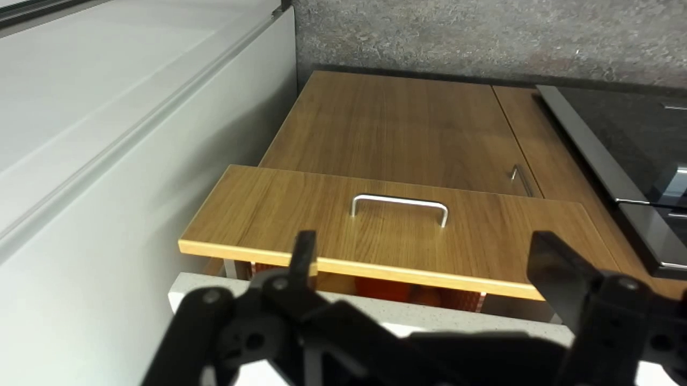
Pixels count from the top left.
Check: the white countertop at (461,317) nearer than 0.2m to camera?
Answer: no
Camera-to-drawer at (301,206) range? A rough figure will do.
Answer: roughly 0.44m
Compared with pixel (600,247), is the tall white panel at (176,177) farther from the camera?
Answer: yes
Need the farther of pixel (93,197) and pixel (435,357) from the camera.
Answer: pixel (93,197)
How far is the tall white panel at (176,177) located from the drawer at (301,206)? A rough figure will do.
Answer: roughly 0.21m
Compare the depth of pixel (344,59) and pixel (240,104); which is closer to the camera?
Answer: pixel (240,104)
So how far away from us is pixel (472,250) in this picture? A rough figure will do.
Answer: roughly 0.40m
Pixel (472,250) to the white countertop at (461,317), how far? A rough figure will do.
Answer: roughly 0.07m
